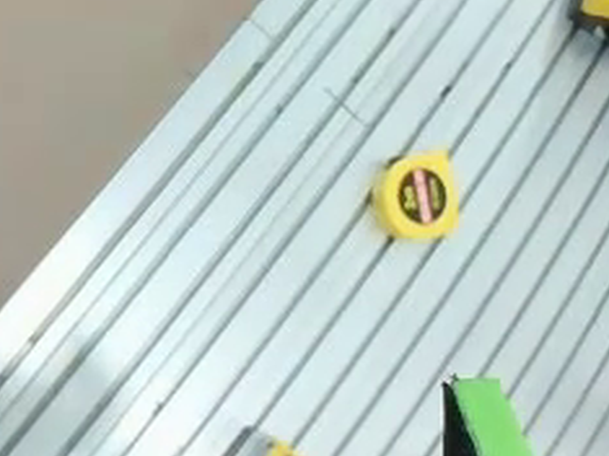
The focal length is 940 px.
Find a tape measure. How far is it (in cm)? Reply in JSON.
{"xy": [413, 195], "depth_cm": 63.8}
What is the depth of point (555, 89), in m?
0.704
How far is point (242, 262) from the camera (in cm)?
62.2
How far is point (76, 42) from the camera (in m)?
0.465
